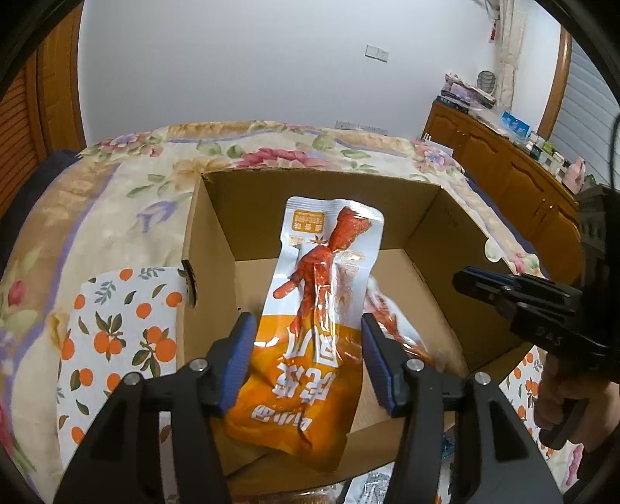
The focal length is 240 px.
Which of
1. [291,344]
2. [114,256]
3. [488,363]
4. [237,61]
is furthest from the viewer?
[237,61]

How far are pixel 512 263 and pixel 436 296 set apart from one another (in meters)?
0.370

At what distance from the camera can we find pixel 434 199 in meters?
0.300

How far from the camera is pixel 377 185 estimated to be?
265mm

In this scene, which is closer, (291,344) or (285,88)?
(291,344)

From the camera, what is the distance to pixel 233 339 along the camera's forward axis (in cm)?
9.0

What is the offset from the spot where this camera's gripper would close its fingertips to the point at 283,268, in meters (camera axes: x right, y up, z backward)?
(-0.014, 0.028, -0.007)

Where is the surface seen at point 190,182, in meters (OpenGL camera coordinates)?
(-0.254, 0.164, -0.454)

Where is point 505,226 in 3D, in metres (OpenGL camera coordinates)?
(0.692, 0.108, -0.614)

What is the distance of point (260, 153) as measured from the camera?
0.582 m

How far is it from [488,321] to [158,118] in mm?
1746

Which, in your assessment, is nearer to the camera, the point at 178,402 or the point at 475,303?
the point at 178,402

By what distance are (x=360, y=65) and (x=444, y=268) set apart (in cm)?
155.8

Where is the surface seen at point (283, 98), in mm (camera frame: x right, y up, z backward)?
(-154, 1015, -1270)

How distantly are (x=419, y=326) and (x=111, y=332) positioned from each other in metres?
0.376

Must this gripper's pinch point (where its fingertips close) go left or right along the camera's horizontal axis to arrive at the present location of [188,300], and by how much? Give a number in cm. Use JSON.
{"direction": "left", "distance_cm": 6.9}

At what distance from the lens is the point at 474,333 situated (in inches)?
9.42

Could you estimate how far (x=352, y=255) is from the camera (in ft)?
0.450

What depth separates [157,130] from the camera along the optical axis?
0.569 m

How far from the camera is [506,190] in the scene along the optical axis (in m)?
1.002

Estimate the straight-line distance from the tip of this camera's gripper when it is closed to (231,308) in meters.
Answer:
0.123

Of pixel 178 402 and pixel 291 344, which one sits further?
pixel 291 344

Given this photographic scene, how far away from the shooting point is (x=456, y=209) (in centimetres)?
26.7

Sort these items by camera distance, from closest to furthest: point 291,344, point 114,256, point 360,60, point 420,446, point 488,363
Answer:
point 420,446 < point 291,344 < point 488,363 < point 114,256 < point 360,60

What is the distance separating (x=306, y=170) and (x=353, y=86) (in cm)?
152.9

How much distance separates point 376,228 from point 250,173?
0.442 feet

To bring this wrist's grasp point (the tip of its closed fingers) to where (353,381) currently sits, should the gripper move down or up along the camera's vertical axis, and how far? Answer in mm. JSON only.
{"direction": "down", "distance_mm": 25}
